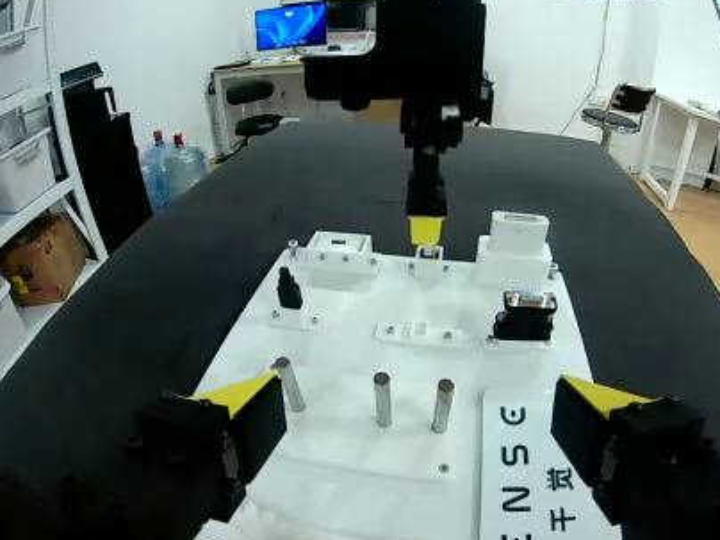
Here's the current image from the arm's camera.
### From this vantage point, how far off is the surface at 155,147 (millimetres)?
Approximately 1767 millimetres

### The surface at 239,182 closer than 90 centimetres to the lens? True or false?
True

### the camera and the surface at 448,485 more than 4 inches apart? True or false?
True

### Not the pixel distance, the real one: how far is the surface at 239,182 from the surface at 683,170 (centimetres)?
Approximately 255.9 centimetres

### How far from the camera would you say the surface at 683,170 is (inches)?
Approximately 66.1 inches

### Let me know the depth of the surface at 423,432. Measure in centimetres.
Approximately 18.8 centimetres

